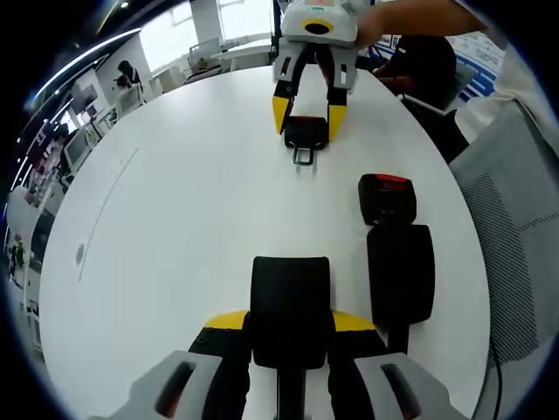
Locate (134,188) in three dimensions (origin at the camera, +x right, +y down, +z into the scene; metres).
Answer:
(-0.231, -0.051, 0.202)

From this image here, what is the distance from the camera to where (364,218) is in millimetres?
149

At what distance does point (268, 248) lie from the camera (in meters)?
0.148

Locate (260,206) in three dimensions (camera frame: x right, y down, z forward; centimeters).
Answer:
(-2.5, -1.5, 16.8)

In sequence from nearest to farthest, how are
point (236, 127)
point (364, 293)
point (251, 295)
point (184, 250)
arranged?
point (251, 295) < point (364, 293) < point (184, 250) < point (236, 127)

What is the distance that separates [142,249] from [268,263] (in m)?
0.154

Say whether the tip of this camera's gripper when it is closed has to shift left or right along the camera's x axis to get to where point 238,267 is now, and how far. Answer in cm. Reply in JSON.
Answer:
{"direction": "left", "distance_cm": 4.3}

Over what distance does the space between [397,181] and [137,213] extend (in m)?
0.291

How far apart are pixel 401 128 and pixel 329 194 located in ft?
0.668

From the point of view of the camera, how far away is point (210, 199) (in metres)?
0.177

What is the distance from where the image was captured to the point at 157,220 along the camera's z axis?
16.9 cm

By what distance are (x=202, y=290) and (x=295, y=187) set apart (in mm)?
126

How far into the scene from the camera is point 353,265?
0.136 metres

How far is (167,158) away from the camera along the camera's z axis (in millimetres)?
224

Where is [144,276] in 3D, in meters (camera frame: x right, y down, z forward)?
(-0.144, 0.054, 0.139)

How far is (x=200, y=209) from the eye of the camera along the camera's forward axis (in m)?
0.172

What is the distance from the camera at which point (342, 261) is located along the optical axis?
139 millimetres

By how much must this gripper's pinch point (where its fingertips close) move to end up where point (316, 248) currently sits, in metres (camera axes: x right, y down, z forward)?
(0.020, -0.038, 0.030)

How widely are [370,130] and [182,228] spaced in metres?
0.271

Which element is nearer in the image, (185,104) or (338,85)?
(338,85)

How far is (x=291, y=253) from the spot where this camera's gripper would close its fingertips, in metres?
0.045

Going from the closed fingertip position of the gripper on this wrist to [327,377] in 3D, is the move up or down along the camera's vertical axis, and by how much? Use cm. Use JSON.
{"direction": "down", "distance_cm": 5.2}

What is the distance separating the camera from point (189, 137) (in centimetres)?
24.4

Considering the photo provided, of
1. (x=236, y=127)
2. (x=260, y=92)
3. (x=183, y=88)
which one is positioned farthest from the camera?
(x=183, y=88)

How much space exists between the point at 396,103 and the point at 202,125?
392 millimetres

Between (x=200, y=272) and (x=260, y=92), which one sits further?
(x=260, y=92)

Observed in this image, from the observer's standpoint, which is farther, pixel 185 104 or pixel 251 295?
pixel 185 104
